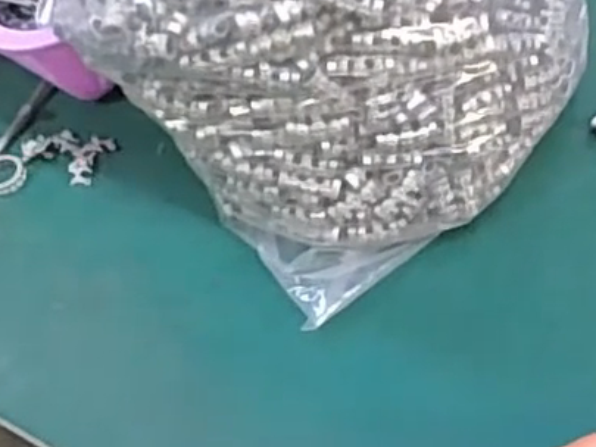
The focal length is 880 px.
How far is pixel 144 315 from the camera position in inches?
18.59

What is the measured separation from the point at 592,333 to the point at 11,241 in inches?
12.23

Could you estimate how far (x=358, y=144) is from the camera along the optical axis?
0.418m

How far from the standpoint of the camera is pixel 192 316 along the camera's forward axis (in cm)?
46.6

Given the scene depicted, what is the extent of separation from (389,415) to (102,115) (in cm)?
25.7

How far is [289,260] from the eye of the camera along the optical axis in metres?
0.467

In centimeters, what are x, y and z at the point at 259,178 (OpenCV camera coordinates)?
(-1.6, -2.2, 43.9)

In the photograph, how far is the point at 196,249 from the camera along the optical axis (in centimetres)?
48.8

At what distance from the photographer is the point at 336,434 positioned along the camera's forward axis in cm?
41.8

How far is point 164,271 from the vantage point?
0.484 metres

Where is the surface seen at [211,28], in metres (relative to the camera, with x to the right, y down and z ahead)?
(-0.033, -0.080, 0.377)

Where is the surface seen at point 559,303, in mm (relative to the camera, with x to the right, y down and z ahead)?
(132, 41, 428)

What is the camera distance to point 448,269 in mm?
448

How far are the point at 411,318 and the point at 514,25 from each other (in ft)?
0.496

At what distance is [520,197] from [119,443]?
0.771 ft

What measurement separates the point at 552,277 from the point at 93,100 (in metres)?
0.294

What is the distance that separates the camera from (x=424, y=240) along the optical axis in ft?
1.512
